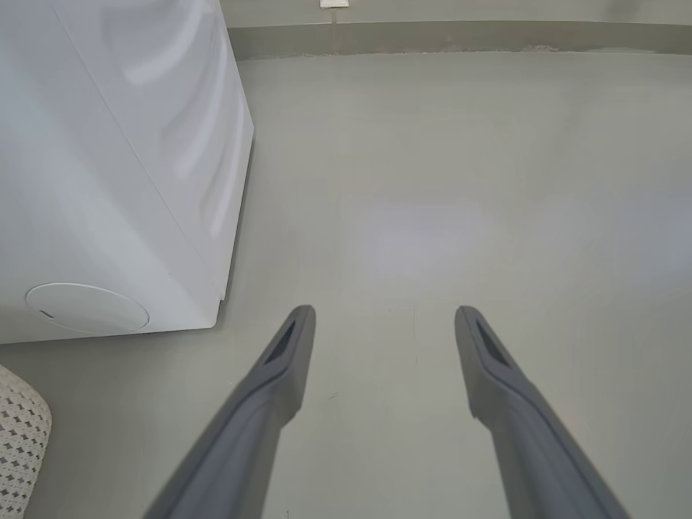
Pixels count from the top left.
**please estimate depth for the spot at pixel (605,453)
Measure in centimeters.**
32.0cm

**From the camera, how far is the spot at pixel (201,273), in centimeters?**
38.8cm

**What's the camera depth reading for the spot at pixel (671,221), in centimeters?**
48.5cm

